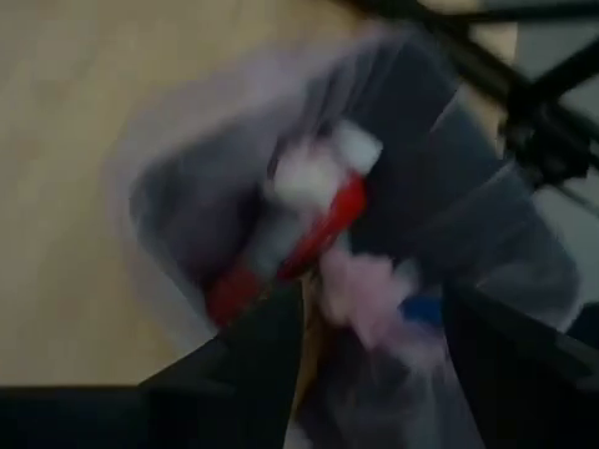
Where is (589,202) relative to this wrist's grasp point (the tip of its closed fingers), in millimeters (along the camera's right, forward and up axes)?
(1548, 1920, 139)

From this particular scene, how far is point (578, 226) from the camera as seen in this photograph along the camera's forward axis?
194.7cm

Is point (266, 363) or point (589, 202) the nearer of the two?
point (266, 363)

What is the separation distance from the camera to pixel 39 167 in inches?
13.86

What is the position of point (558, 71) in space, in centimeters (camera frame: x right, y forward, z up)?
(35.9, 52.5, 21.3)

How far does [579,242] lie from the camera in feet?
6.258

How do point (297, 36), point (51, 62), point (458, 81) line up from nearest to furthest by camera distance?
point (51, 62), point (297, 36), point (458, 81)

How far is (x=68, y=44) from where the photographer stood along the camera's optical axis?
0.384 meters

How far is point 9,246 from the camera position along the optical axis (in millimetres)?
331

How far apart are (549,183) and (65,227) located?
29.71 inches

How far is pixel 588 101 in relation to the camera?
7.537ft

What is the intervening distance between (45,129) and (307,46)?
289 millimetres

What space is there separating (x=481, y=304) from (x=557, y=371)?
0.091 ft

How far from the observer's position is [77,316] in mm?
335

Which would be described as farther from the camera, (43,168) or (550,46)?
(550,46)

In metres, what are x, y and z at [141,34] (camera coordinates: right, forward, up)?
(-0.152, 0.408, 0.185)

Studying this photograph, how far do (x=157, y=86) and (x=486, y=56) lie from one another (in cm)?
47.3

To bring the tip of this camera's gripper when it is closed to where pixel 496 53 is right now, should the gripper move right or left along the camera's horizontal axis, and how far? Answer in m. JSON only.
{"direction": "right", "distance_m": 0.283}

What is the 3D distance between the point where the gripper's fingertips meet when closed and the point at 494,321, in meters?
0.037

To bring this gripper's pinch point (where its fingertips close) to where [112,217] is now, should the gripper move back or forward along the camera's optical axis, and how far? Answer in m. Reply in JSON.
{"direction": "forward", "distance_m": 0.255}

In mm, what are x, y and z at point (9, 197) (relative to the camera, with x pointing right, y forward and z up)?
(-227, 339, 21)

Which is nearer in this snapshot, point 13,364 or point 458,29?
point 13,364

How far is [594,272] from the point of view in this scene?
1.892 meters

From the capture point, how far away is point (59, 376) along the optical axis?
0.322 metres

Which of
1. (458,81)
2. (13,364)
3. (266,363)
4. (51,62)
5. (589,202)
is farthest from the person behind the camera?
(589,202)

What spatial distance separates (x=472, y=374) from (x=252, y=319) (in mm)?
49

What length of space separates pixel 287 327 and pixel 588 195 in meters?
2.529
